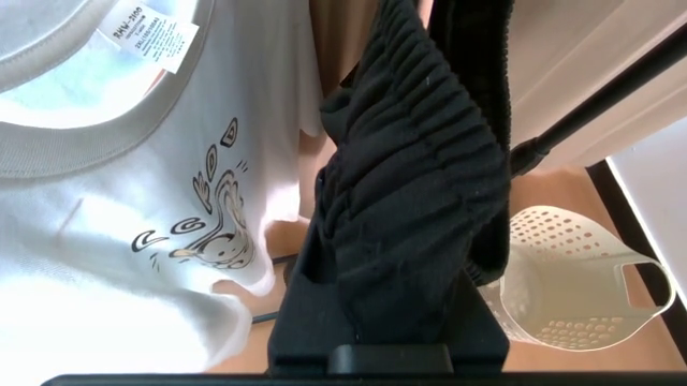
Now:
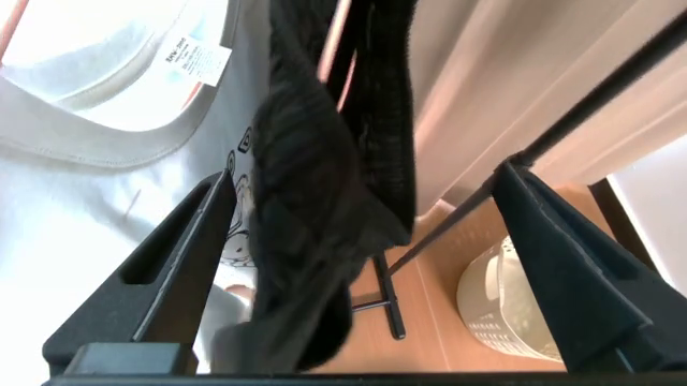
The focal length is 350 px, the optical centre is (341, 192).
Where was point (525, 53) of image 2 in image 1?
[534, 28]
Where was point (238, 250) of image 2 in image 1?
[220, 254]
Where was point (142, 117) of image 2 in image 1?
[75, 110]
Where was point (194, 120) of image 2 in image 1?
[158, 112]
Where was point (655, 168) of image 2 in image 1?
[655, 150]
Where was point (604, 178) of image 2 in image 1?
[603, 160]
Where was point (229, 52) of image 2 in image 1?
[195, 29]
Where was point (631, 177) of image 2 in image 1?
[629, 159]
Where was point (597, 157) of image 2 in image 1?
[597, 138]
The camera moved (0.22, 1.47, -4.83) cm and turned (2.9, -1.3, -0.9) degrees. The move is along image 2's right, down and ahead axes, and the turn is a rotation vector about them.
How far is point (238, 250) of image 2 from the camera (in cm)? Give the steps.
Match in image 1: (220, 254)
Lens distortion: small
With the camera's turn undone = (220, 254) rotated by (-2.9, 1.3, 0.9) degrees = (227, 270)
Parallax in y = 270 - 250 = 20 px
Pixels from centre = 270 - 192 = 78 px
Depth = (focal length * move down - pixels from centre * move ahead) / parallax = (350 * 1.47 - 78 * (-4.83)) / 20 = (514.5 - (-376.74)) / 20 = 891.24 / 20 = 44.6 cm
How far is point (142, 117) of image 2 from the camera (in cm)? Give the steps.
Match in image 1: (75, 110)
Lens distortion: small
With the camera's turn undone = (75, 110) rotated by (-2.9, 1.3, 0.9) degrees = (91, 126)
Parallax in x = 91 - 142 = -51 px
Pixels from centre = 91 - 341 = -250 px
Depth = (focal length * move right - pixels from centre * move ahead) / parallax = (350 * 0.22 - (-250) * (-4.83)) / (-51) = (77 - 1207.5) / (-51) = -1130.5 / (-51) = 22.2 cm
